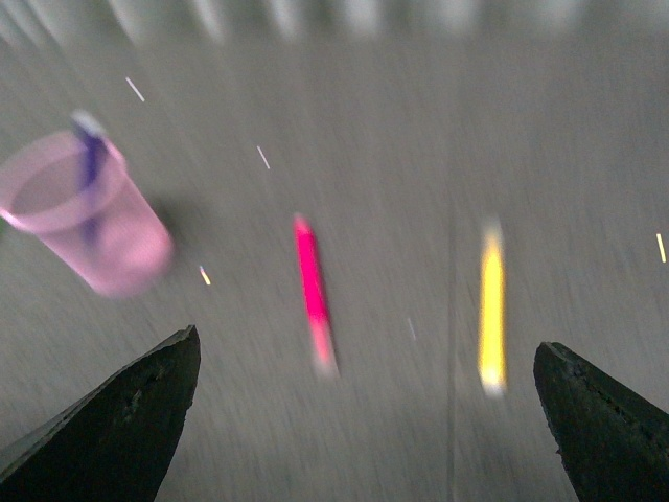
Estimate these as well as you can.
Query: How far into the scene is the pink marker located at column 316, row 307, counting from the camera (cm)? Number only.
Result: 28.1
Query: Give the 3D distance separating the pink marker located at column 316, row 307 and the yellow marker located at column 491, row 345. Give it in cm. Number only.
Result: 11.5
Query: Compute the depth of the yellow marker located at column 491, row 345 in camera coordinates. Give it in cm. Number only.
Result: 25.9
